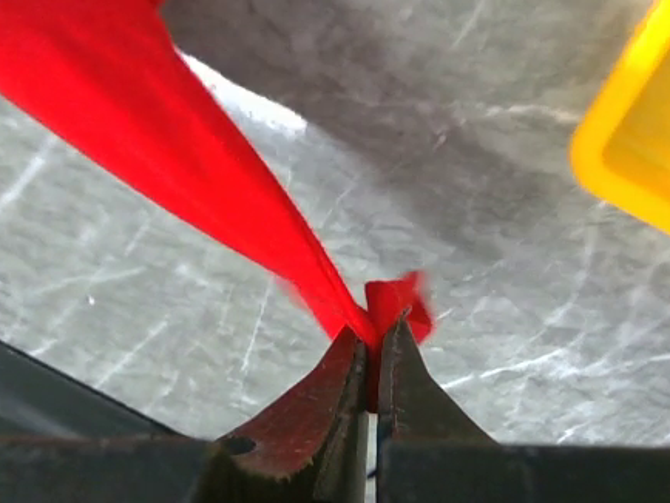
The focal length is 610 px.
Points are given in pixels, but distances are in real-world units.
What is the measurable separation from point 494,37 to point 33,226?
31.5 centimetres

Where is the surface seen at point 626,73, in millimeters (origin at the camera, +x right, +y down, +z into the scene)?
(113, -69, 225)

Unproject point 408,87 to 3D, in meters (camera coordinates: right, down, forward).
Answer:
(0.038, -0.085, 0.313)

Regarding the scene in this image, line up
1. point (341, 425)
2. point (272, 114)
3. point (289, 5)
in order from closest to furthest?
point (341, 425) → point (289, 5) → point (272, 114)

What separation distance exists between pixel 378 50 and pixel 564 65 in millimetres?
93

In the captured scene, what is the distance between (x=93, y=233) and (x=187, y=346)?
0.095m

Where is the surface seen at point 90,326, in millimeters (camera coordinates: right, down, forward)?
(-168, 52, 439)

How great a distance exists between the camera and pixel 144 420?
461mm

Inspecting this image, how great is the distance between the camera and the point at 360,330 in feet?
0.430

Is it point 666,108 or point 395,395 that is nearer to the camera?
point 395,395

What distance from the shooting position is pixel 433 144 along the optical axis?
32.0cm

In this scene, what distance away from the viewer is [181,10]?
0.332 metres

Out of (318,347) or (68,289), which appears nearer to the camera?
(318,347)

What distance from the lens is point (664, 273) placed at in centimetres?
31.0

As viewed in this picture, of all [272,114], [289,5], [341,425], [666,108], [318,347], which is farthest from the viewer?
[318,347]

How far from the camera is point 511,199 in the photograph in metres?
0.319

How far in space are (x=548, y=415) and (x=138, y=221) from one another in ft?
0.929

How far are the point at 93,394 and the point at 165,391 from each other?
0.201 ft

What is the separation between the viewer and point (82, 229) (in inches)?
16.04

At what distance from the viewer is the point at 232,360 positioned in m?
0.416

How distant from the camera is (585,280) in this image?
32.4 cm

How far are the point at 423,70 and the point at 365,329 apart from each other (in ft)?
0.692

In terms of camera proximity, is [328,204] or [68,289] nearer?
[328,204]
